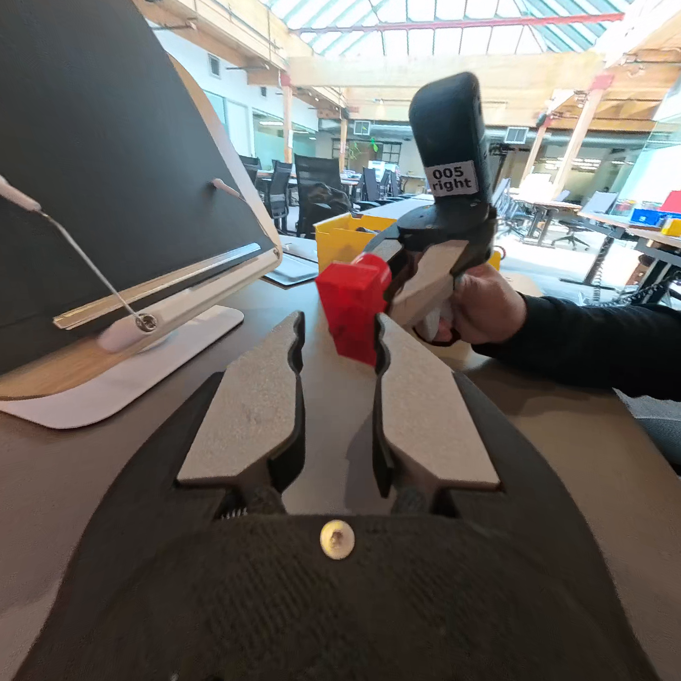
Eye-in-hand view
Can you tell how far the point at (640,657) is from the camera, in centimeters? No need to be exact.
4cm
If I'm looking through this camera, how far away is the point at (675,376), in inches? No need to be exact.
11in
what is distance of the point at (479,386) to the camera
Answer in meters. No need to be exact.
0.30m
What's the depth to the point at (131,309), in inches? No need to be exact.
7in
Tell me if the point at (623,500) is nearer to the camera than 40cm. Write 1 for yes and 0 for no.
1
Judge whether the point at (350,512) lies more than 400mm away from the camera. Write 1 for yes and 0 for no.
0
